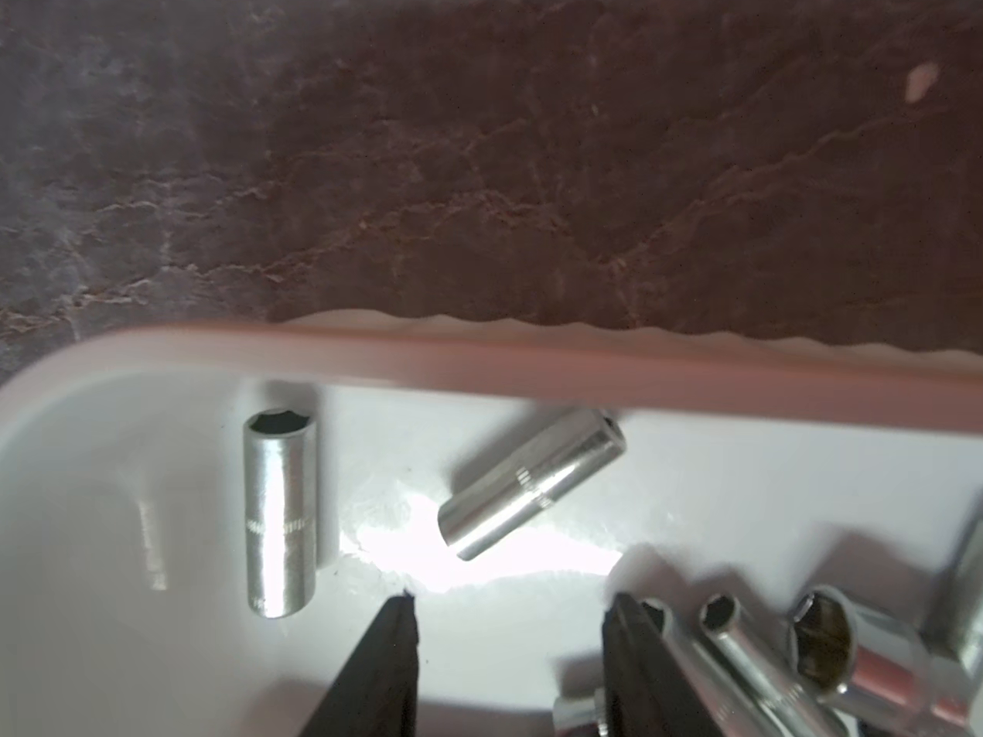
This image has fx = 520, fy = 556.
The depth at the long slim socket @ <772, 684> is 4.8 inches.
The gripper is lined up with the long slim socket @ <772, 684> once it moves 2.5 inches to the right and 1.4 inches down.
